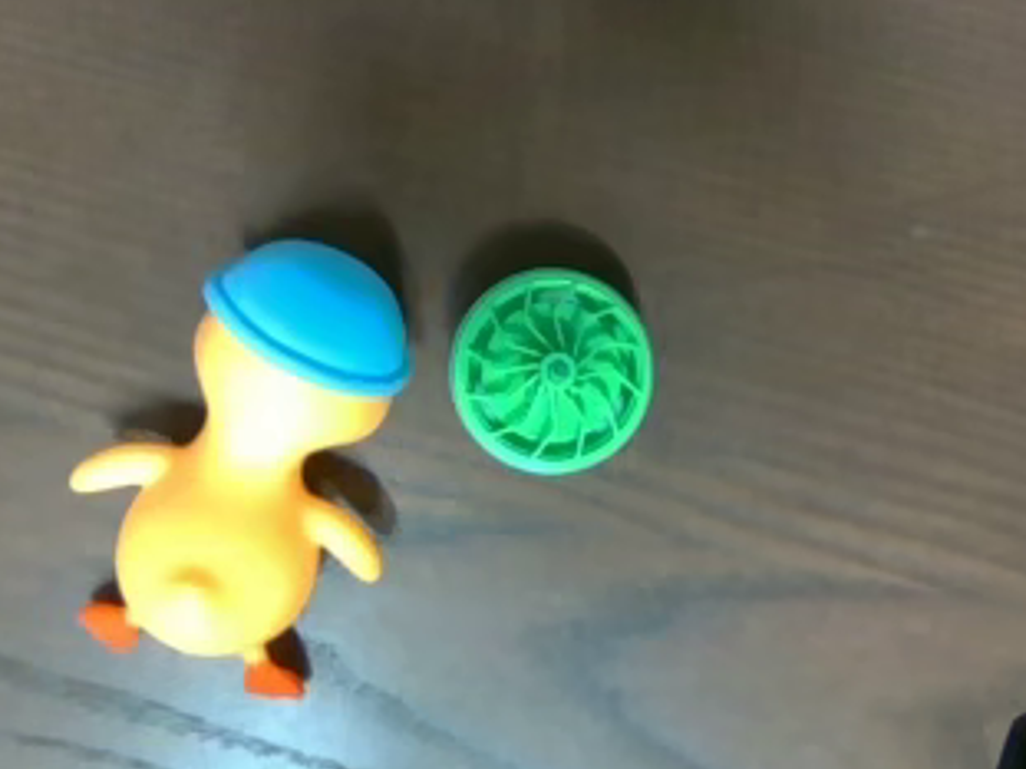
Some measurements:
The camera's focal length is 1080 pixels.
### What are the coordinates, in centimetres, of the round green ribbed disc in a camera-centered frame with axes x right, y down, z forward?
2.3, -0.9, 26.8

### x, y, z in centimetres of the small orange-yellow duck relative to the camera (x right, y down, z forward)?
-5.4, 3.3, 25.3

